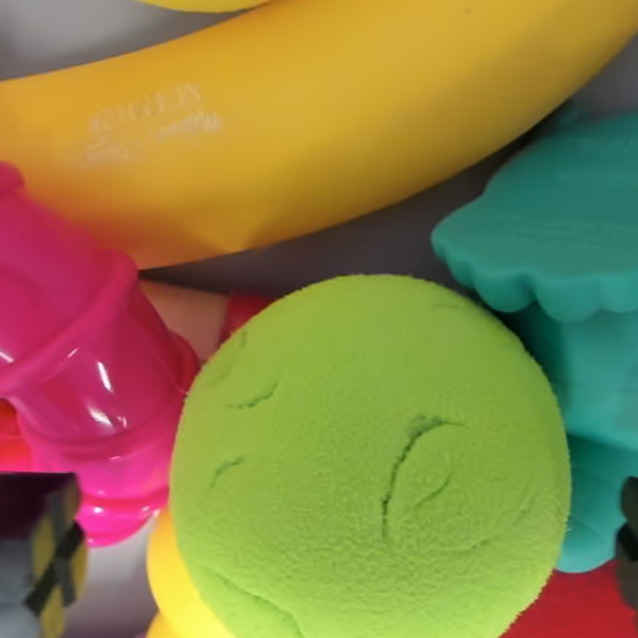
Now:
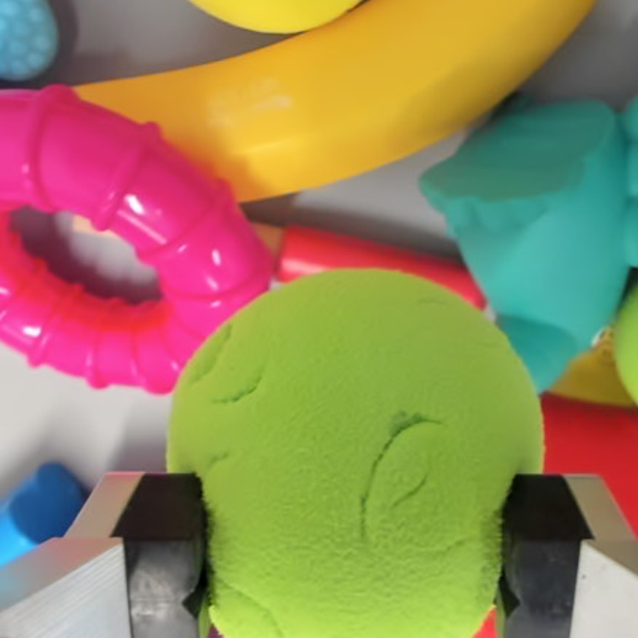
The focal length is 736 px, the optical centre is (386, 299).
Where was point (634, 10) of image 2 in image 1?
out of view
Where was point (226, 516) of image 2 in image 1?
moved
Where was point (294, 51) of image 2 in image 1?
[228, 39]
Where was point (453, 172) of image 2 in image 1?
[485, 223]
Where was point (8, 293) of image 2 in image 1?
out of view
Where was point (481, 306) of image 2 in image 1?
hidden
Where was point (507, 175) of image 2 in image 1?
[574, 230]
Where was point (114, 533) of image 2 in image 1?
on the gripper
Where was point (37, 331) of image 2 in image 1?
out of view
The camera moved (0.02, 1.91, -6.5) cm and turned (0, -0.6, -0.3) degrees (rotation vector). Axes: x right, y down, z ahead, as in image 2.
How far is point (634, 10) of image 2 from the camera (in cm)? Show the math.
Match in image 1: out of view, so can't triangulate
Depth by eye ≈ 20.5 cm
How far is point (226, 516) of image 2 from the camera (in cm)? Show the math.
Match in image 1: it moved, so can't triangulate
Depth by eye ≈ 10.5 cm
